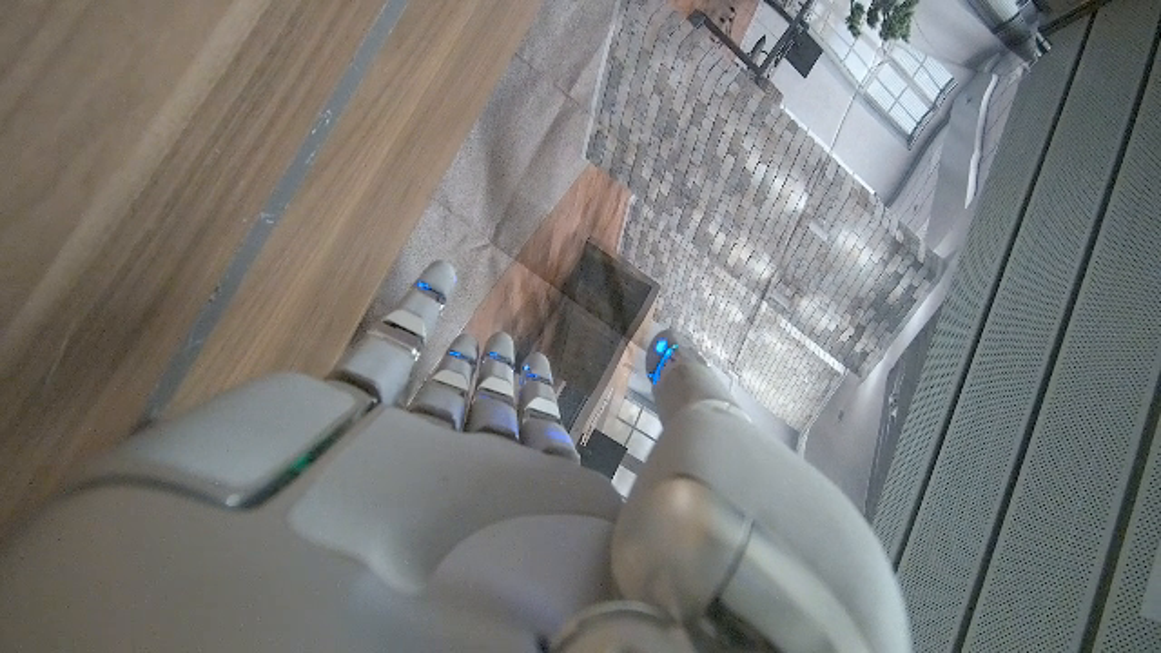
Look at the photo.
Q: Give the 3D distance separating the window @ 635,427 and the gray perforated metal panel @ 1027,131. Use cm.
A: 167.9 cm
